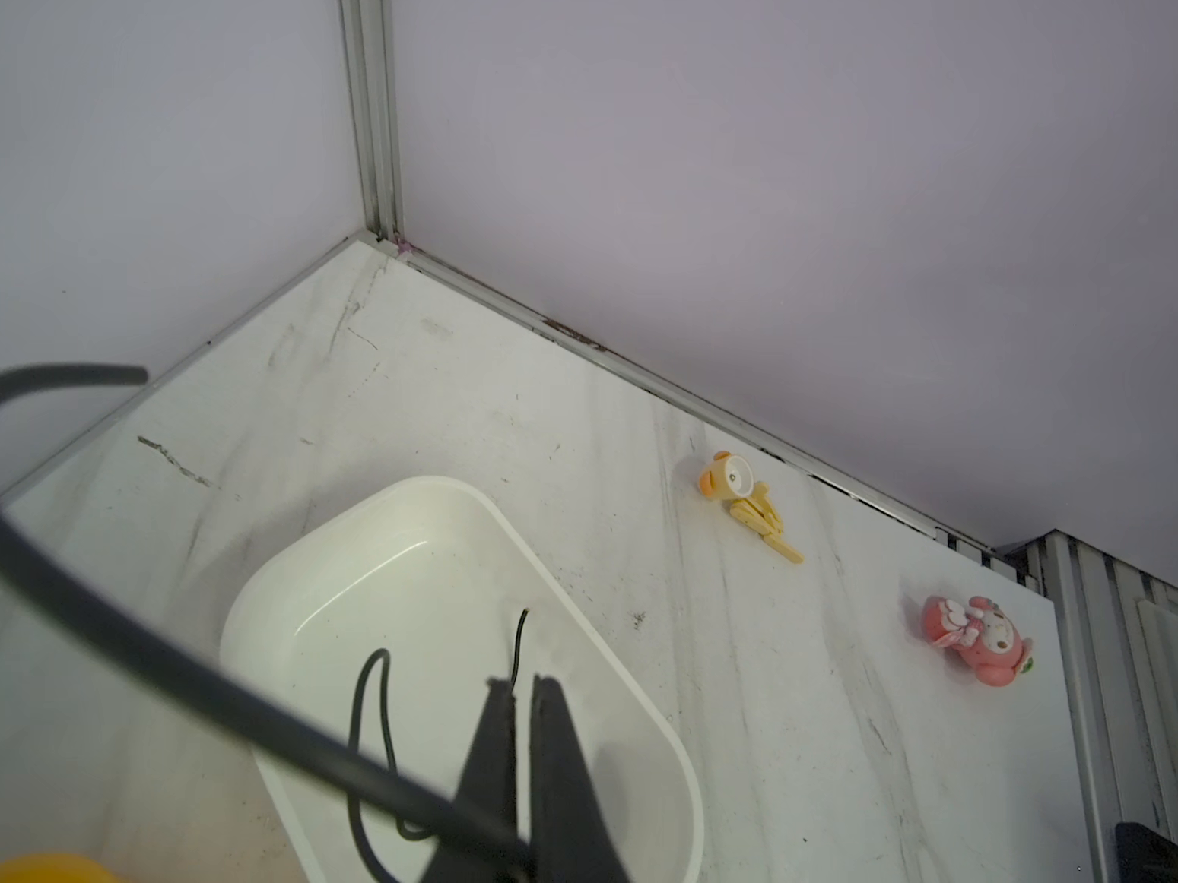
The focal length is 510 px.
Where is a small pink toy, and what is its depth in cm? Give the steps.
Position in the image: (974, 628)
Edges: (962, 657), (998, 607)
Size in pixels = √((998 - 962)² + (657 - 607)²) = 62 px
Real size ≈ 4.2 cm
Depth = focal length · real size / size in pixels = 510 · 4.2 / 62 = 34.5 cm
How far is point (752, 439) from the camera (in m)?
0.49
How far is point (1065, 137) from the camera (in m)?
0.30
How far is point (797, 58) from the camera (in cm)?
33.8
